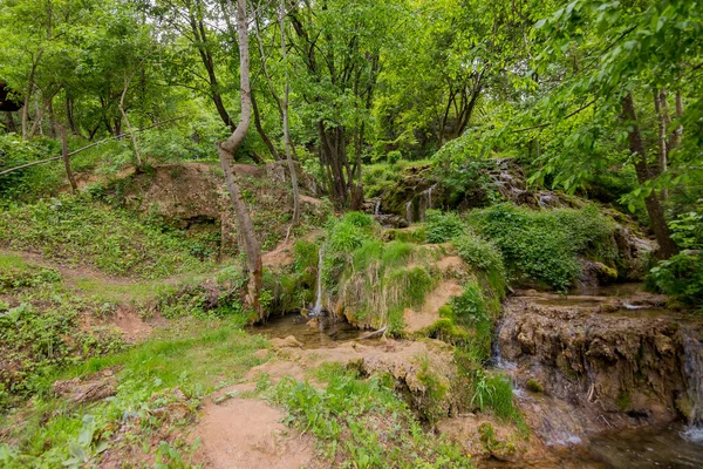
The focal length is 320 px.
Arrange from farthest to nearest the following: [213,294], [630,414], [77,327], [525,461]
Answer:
[213,294]
[77,327]
[630,414]
[525,461]

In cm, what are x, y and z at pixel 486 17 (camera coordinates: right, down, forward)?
(301, -483, 701)

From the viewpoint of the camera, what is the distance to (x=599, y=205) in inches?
529

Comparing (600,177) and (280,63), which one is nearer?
(280,63)

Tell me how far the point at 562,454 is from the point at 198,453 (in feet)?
15.9

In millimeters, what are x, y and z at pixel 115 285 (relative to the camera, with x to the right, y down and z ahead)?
(-6215, 1342, 8297)

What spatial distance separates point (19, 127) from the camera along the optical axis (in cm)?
1942

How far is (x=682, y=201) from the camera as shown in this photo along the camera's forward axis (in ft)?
26.6

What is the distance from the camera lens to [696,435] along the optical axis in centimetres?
473

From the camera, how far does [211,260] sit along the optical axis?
36.2 feet

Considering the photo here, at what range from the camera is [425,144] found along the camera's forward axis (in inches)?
1000

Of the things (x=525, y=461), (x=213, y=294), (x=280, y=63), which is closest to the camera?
(x=525, y=461)

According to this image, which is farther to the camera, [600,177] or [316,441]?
[600,177]

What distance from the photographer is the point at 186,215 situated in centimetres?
1236

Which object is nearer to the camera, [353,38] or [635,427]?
[635,427]

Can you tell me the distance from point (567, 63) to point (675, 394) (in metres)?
8.82

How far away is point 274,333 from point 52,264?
6400mm

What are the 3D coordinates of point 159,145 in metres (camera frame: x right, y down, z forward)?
(-7.70, -3.56, 12.67)

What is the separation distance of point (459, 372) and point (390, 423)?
2.05 metres

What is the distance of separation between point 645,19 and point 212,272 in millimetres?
10416

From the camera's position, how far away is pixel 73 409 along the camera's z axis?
3818mm

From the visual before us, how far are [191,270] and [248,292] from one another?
319 cm

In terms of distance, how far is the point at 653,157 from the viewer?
826 centimetres
